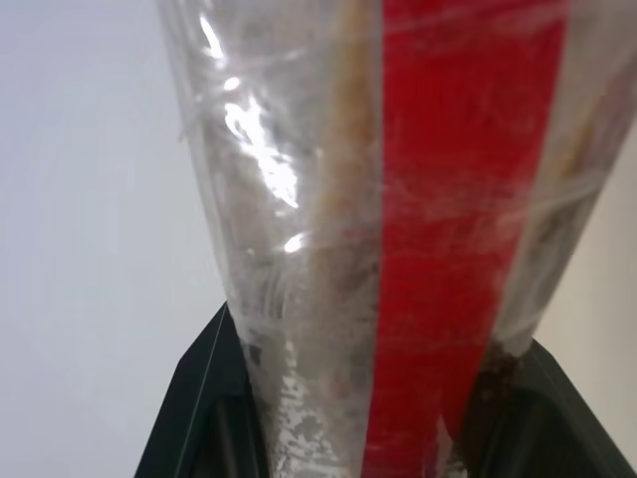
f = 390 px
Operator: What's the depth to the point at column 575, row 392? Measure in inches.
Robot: around 2.7 inches
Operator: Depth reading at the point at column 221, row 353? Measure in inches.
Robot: around 2.7 inches
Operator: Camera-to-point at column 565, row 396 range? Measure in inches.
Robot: around 2.6 inches
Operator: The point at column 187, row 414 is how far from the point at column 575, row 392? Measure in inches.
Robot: around 2.6 inches
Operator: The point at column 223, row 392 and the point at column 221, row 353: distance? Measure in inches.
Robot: around 0.3 inches
